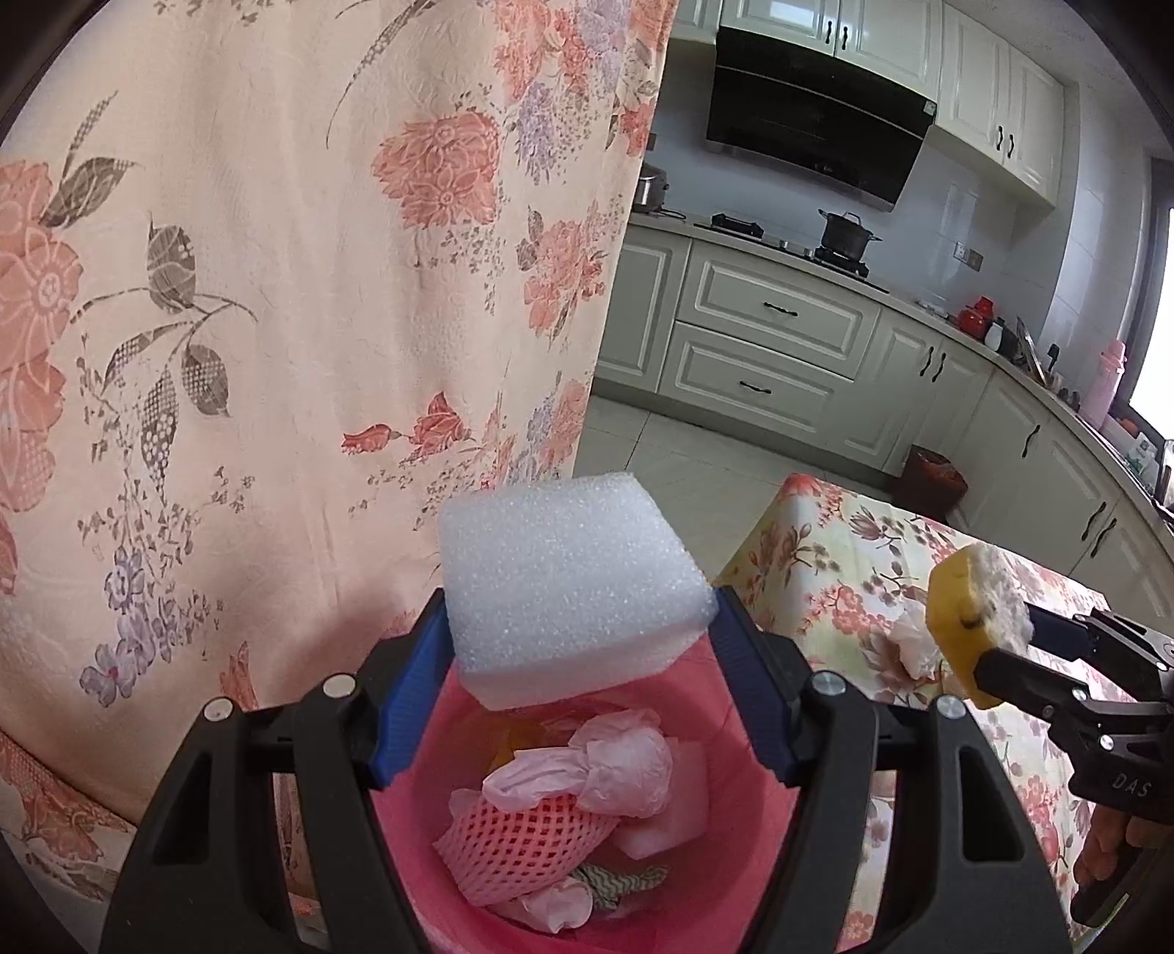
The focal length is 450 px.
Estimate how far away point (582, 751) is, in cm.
25.2
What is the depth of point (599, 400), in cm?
187.5
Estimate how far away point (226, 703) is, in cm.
6.2
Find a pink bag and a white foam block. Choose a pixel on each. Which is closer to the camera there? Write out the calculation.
Pink bag: at (735, 853), depth ≈ 20.6 cm
White foam block: at (572, 591), depth ≈ 11.7 cm
Compare the depths: 11.7 < 20.6
Closer to the camera: white foam block
